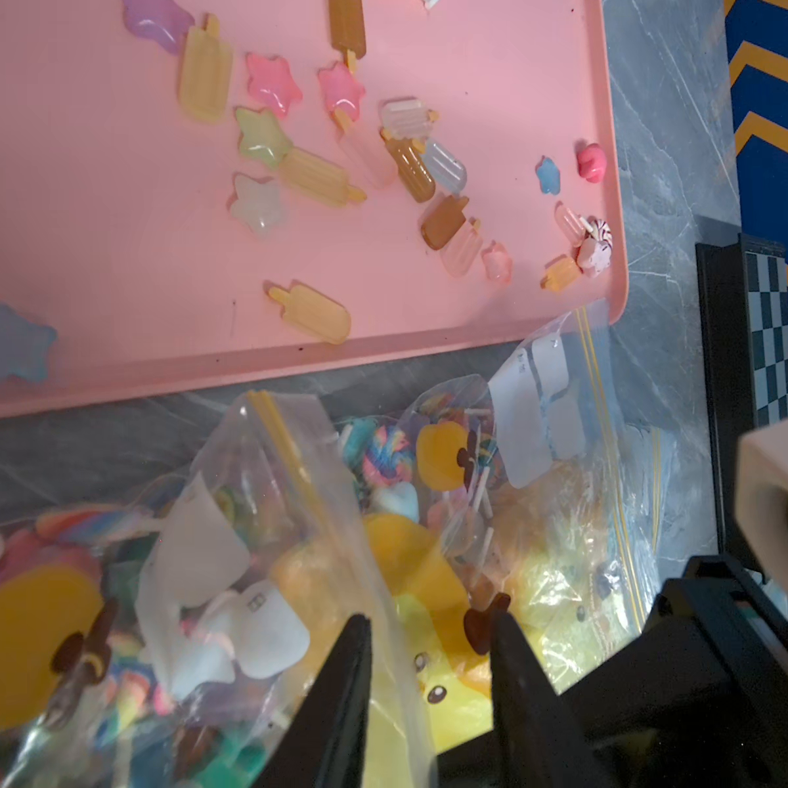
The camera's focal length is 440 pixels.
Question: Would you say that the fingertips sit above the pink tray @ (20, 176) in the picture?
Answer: No.

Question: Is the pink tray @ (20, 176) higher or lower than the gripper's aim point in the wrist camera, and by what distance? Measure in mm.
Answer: Up: 82 millimetres.

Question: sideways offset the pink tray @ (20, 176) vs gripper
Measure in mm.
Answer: Left: 118 millimetres.

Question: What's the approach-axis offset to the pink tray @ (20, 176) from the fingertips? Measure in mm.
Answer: 76 millimetres.

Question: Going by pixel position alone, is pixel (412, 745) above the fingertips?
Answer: No.

